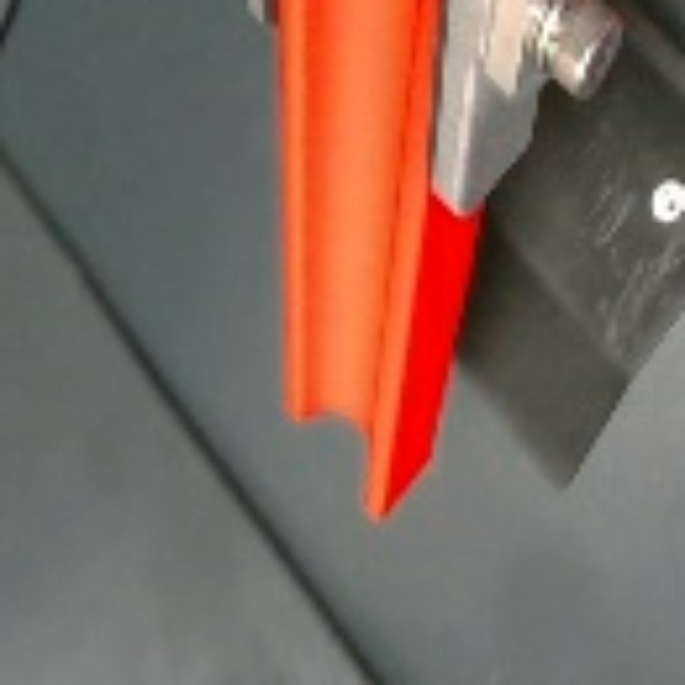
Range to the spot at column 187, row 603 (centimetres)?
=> I'd say 36.1 cm.
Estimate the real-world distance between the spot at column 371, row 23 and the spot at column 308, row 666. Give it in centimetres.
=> They're about 25.8 cm apart.
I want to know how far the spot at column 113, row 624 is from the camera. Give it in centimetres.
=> 35.7 cm, roughly.
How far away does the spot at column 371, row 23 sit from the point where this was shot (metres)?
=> Roughly 0.147 m.
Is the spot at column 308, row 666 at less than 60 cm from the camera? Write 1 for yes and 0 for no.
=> 1
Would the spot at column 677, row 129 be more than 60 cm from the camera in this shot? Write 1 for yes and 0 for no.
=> 0
